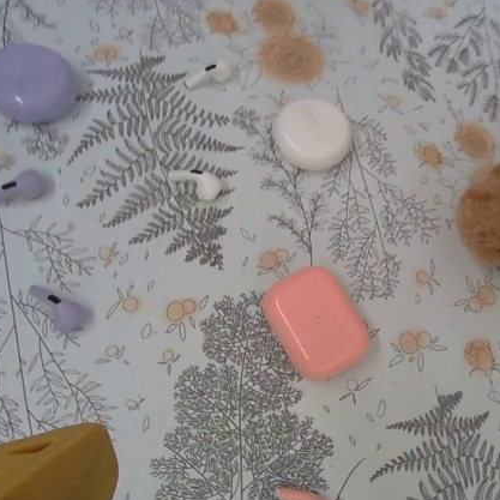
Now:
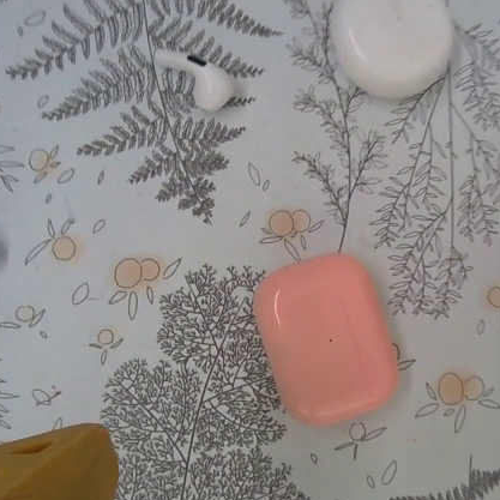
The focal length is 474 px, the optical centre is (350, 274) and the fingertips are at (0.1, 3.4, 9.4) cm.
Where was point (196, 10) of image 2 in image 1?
[187, 145]
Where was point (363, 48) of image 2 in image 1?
[297, 144]
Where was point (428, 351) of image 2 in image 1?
[386, 321]
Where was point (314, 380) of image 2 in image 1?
[313, 345]
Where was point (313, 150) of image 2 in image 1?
[279, 211]
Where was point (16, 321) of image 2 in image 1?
[106, 357]
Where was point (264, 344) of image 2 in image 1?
[275, 338]
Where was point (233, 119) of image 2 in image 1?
[224, 203]
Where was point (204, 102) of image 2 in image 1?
[205, 195]
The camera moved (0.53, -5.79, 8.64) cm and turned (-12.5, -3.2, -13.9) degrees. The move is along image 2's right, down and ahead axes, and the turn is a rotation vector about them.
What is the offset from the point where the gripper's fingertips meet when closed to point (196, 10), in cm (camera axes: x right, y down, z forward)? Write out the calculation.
Match in image 1: (187, 145)
Lens distortion: small
Without the rotation = (187, 145) rotated by (12.5, 3.2, 13.9) degrees = (253, -8)
Parallax in x = 253 - 196 = 57 px
Pixels from centre = 253 - 350 = -97 px
Depth = (focal length * move right - pixels from centre * move ahead) / parallax = (474 * 0.53 - (-97) * 8.64) / 57 = (251.22 - (-838.08)) / 57 = 1089.3 / 57 = 19.1 cm
Right of the camera ≈ -6.3 cm
Down from the camera ≈ -10.8 cm
Offset = (right, down, depth) - fingertips = (-6.3, -10.8, 19.1) - (0.1, 3.4, 9.4) = (-6.4, -14.2, 9.7) cm
Is that point where the fingertips would close? no
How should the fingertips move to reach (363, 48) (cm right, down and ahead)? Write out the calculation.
Match in image 1: (297, 144)
Lens distortion: small
Without the rotation = (297, 144) rotated by (12.5, 3.2, 13.9) degrees = (369, 18)
Parallax in y = 18 - 48 = -30 px
Pixels from centre = 18 - 274 = -256 px
Depth = (focal length * move down - pixels from centre * move ahead) / parallax = (474 * (-5.79) - (-256) * 8.64) / (-30) = (-2744.46 - (-2211.84)) / (-30) = -532.62 / (-30) = 17.8 cm
Right of the camera = (x - centre x) * depth / focal length = (363 - 350) * 17.8 / 474 = 0.5 cm
Down from the camera = (y - centre y) * depth / focal length = (48 - 274) * 17.8 / 474 = -8.5 cm
Offset = (right, down, depth) - fingertips = (0.5, -8.5, 17.8) - (0.1, 3.4, 9.4) = (0.4, -11.9, 8.4) cm
Is that point where the fingertips would close? no
